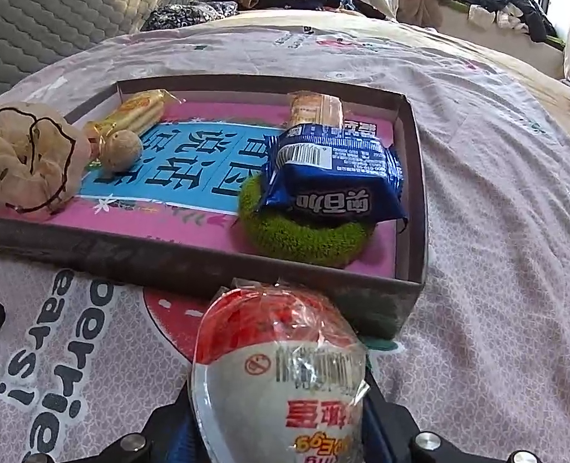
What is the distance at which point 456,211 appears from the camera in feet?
0.662

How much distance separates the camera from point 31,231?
154 millimetres

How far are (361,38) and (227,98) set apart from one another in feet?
1.595

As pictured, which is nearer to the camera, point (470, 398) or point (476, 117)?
point (470, 398)

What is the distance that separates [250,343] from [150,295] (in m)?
0.088

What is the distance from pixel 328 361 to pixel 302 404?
14 millimetres

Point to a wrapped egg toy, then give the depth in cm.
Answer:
(280,394), 7.6 cm

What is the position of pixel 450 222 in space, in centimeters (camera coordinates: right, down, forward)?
(10.1, -0.9, 19.3)

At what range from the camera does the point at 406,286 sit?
0.119 m

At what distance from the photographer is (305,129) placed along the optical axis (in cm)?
18.0

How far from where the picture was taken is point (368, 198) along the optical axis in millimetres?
152

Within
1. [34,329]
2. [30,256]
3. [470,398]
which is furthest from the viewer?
[30,256]

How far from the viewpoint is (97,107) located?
305mm

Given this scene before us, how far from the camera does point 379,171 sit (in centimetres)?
15.2

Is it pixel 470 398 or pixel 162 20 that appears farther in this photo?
pixel 162 20

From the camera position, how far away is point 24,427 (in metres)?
0.092

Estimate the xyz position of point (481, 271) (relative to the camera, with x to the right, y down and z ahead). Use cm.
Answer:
(10.6, 1.8, 16.2)

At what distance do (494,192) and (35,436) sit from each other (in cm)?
30.2
